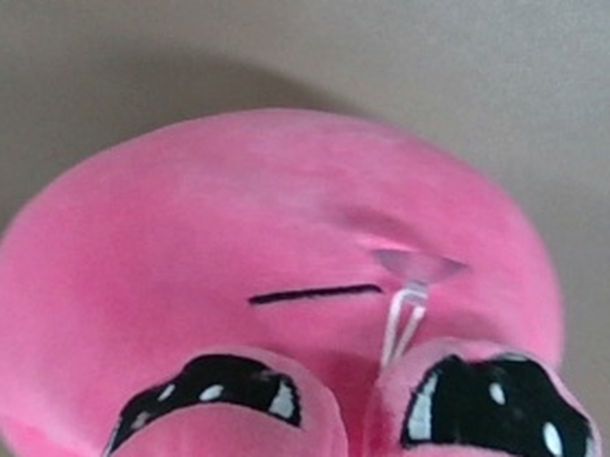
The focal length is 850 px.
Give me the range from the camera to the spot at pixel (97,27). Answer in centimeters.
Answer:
40.3 centimeters
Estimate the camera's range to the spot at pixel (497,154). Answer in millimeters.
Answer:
413 millimeters
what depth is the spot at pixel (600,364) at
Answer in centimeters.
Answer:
44.1 centimeters
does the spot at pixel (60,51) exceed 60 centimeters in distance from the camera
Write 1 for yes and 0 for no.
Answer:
0
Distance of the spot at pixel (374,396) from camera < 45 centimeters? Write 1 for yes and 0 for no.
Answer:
1
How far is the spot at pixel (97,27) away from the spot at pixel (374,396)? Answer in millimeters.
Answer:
273 millimeters
